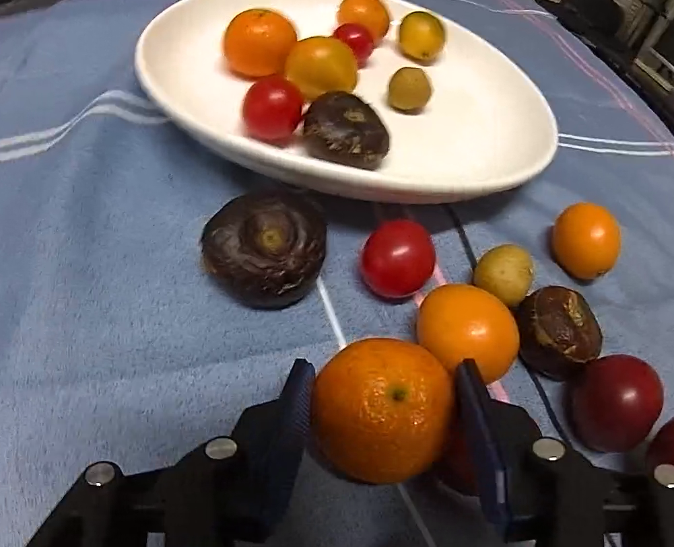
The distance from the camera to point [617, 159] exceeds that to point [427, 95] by 2 inches.
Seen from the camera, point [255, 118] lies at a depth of 7 inches.
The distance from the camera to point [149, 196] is 6 inches.
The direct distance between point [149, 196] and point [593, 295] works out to 9 inches.
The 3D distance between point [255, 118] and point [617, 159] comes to 12 inches.
